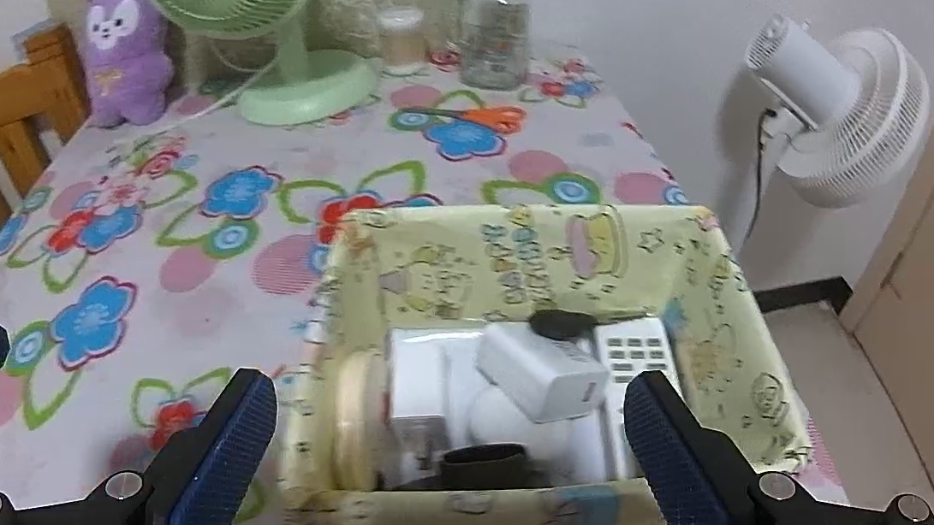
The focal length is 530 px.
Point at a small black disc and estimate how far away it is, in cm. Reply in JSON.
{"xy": [559, 323], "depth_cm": 28.1}
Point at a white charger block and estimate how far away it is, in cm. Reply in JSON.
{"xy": [544, 374], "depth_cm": 23.6}
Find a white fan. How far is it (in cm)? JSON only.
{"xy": [841, 115], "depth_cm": 55.3}
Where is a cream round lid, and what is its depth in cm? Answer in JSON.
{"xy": [354, 417], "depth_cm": 20.2}
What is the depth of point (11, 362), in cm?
30.6
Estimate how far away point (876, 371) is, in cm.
101.0
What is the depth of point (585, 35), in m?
0.687
